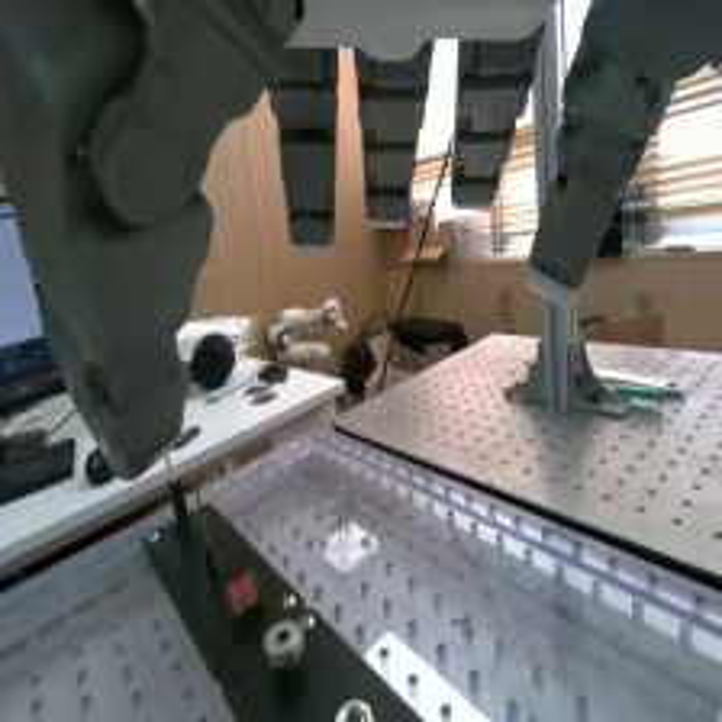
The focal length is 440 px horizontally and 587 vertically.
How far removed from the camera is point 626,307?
2.390m

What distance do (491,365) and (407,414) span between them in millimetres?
182

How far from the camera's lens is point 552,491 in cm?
38.3

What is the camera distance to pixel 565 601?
282mm

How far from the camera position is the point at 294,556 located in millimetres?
368

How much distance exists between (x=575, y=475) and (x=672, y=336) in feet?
7.590

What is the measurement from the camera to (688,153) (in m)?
2.114

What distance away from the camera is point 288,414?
0.887m

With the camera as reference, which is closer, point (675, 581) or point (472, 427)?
point (675, 581)

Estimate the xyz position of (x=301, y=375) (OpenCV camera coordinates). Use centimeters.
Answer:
(-15.4, 2.9, 106.2)

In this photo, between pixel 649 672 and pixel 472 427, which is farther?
pixel 472 427

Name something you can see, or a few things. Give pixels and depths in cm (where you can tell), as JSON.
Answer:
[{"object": "bearing", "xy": [285, 646], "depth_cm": 25.8}, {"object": "larger nut", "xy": [356, 710]}]

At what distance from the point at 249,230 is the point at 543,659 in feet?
9.215

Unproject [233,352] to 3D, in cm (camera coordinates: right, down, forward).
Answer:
(-33.2, -1.2, 111.4)

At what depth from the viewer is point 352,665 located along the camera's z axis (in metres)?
0.259

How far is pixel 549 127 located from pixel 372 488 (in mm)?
378

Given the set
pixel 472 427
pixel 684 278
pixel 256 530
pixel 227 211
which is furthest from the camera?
pixel 227 211

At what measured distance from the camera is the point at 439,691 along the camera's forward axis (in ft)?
0.799
